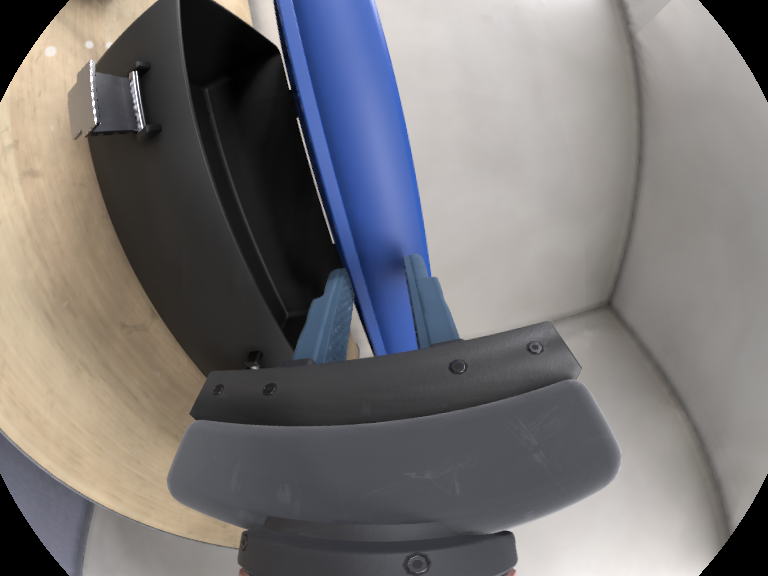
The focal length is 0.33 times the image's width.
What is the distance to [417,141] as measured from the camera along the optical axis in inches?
20.87

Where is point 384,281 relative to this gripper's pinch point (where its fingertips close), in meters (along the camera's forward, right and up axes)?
(0.012, 0.004, -0.003)

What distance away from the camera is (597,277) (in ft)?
2.501

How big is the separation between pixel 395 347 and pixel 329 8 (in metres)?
0.231

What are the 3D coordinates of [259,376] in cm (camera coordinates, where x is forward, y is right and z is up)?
(6.8, -3.7, -2.6)

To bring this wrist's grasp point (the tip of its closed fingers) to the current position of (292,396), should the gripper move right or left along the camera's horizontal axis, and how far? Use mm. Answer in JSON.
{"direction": "left", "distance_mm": 20}

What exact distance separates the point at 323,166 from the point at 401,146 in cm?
4.6

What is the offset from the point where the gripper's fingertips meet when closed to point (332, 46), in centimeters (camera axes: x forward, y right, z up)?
(-6.3, -2.3, 11.8)

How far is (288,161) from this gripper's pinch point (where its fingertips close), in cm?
23.8

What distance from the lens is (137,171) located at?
0.329ft

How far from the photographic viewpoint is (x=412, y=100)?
47.2cm

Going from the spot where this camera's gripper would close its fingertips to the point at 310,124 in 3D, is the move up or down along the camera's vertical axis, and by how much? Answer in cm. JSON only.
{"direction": "up", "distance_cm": 6.9}

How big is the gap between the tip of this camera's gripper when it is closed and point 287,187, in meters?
0.234

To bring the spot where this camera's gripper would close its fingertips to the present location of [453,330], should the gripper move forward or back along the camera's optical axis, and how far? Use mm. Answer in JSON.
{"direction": "back", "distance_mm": 66}

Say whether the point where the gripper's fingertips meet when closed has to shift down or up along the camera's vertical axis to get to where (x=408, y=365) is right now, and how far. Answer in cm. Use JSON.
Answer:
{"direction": "down", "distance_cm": 2.6}

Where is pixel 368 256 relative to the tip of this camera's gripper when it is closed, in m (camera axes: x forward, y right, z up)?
(0.001, -0.006, 0.012)

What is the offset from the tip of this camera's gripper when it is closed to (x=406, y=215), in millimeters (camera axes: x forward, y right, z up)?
(-5, 17, 36)

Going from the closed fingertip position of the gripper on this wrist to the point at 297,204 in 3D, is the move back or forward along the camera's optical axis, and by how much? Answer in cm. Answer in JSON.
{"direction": "forward", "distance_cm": 16.7}

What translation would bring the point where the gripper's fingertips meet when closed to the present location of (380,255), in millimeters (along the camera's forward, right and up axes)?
(3, 2, 13)

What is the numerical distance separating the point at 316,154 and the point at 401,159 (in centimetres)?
4.9
